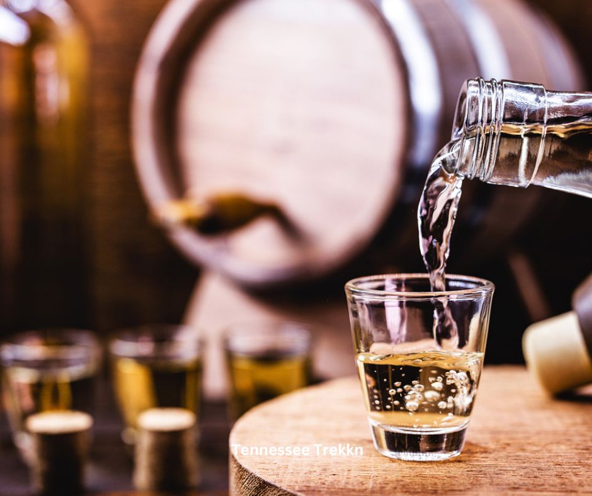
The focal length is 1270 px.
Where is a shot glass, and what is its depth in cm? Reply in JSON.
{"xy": [419, 359], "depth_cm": 40.5}
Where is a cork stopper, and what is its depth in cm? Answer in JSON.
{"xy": [166, 450], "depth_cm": 57.7}
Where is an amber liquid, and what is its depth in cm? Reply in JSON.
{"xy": [420, 388], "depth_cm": 40.6}
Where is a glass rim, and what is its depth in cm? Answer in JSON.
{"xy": [419, 295], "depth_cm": 40.1}
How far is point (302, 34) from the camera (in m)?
0.654
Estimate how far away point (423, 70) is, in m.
0.572
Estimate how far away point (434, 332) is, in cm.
40.5
